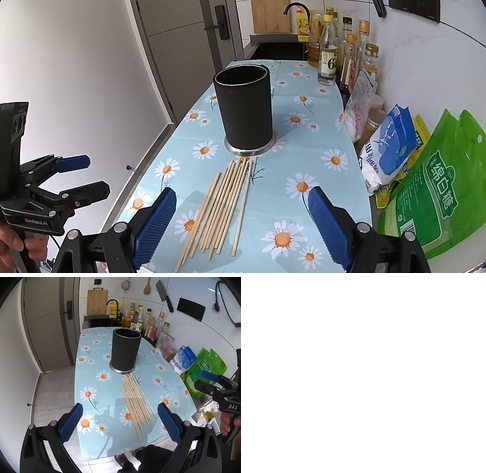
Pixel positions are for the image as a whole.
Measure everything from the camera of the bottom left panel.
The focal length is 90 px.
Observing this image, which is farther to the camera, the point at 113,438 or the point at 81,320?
the point at 81,320

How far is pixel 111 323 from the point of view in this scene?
1.12m

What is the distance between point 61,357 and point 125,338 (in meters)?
1.51

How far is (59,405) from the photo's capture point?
1.10 m

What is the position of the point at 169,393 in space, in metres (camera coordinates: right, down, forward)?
(0.205, 0.067, 0.352)

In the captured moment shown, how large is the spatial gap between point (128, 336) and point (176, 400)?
0.34m

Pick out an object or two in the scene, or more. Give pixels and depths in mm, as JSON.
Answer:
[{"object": "black holder", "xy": [125, 352], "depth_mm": 324}]

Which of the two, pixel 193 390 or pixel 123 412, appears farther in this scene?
pixel 193 390

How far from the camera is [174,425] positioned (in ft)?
0.22

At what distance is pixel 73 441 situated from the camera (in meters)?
0.80

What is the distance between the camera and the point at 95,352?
479 millimetres

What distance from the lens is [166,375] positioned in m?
0.42

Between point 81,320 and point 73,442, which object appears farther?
point 81,320

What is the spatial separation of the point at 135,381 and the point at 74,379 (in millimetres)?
1353

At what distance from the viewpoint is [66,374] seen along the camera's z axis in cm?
148.2

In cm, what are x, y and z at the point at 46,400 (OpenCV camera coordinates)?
(-117.6, 35.2, 109.1)

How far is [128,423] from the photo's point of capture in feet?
0.85

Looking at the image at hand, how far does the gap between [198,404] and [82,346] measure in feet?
2.37
